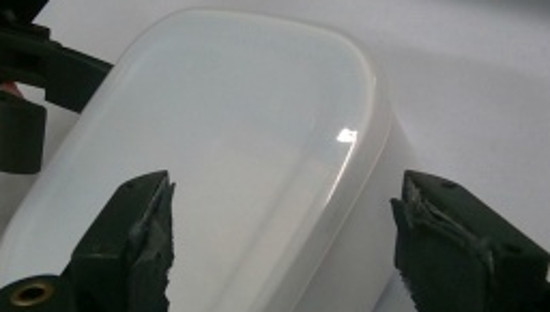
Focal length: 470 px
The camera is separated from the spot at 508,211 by 14.6 cm.
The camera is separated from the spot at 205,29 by 15.2 cm.
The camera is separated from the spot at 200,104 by 14.0 cm.
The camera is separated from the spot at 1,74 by 19.4 cm.
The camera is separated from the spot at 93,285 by 6.9 cm.
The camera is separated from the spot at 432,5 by 19.6 cm.
